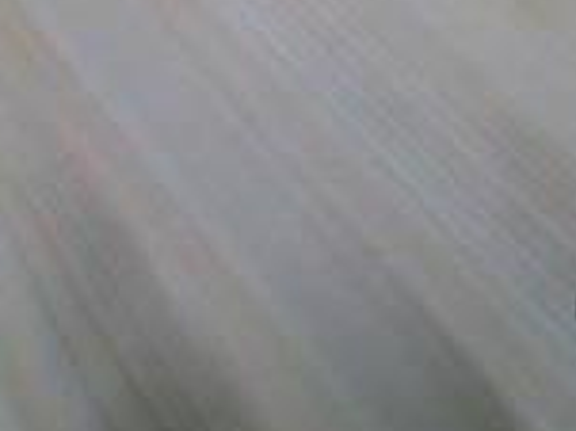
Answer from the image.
- the surface at (x=387, y=329) depth: 13.3 cm
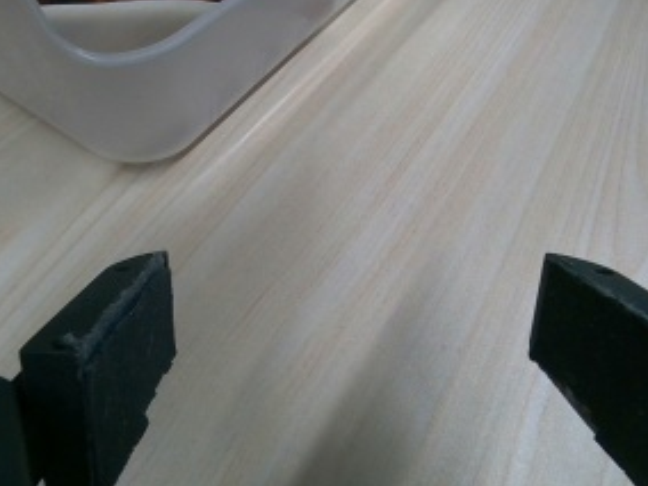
- the surface at (x=610, y=329) depth: 7.5 cm
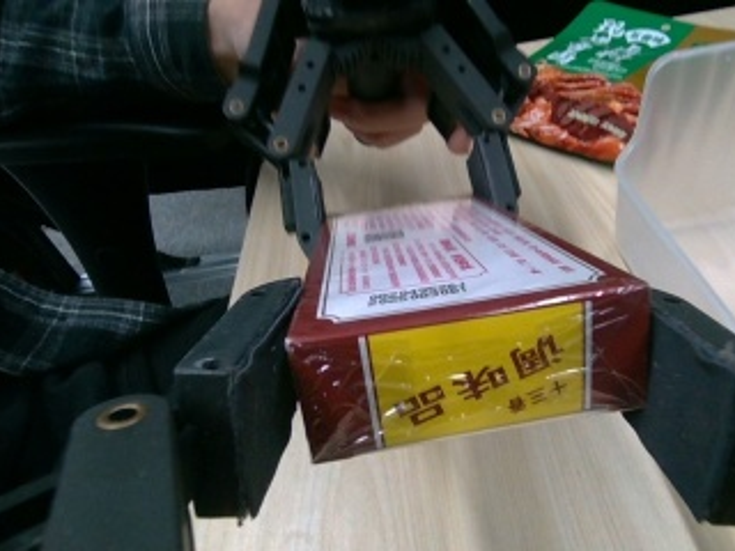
- the surface at (x=430, y=246) depth: 11.4 cm
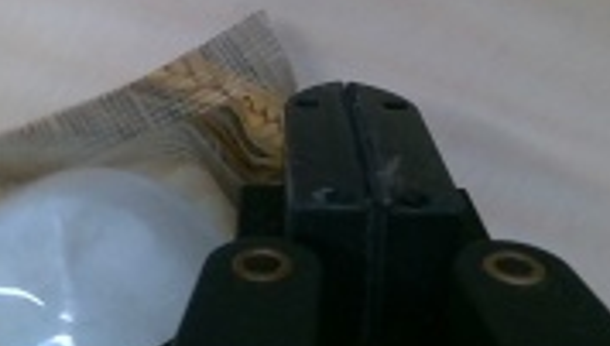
- the surface at (x=265, y=42) depth: 13.4 cm
